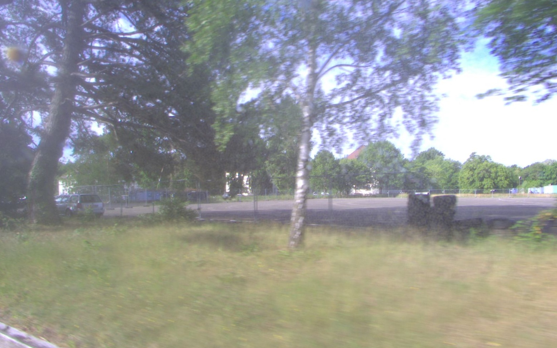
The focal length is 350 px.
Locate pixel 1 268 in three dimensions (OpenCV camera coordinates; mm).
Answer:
(-4406, 1449, 5532)

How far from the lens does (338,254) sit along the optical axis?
20.4 feet

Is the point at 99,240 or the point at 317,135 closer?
the point at 99,240

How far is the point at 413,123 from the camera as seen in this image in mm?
7950

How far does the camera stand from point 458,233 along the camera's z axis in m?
7.84

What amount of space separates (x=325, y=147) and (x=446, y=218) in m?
3.74

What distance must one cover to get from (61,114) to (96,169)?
130 feet

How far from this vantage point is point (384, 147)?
840 centimetres

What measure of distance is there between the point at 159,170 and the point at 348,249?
1607 centimetres

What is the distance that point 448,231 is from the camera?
313 inches

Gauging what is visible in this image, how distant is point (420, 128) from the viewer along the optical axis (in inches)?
291

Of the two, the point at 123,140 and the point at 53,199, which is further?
the point at 123,140

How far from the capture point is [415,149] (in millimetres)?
7253

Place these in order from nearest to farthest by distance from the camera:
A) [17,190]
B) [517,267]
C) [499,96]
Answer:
[499,96], [517,267], [17,190]

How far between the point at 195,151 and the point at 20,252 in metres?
6.72

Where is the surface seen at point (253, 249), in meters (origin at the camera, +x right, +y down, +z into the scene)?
(-0.54, 1.57, 7.46)

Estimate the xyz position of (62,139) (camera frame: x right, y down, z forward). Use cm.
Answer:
(-805, -122, 1321)

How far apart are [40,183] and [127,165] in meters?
7.11

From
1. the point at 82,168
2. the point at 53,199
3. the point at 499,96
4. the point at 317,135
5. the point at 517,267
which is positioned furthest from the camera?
the point at 82,168

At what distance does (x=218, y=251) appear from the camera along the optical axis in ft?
24.5

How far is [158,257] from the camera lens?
6.68 metres

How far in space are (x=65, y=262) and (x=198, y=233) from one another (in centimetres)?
393

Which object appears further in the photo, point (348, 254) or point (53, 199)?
point (53, 199)
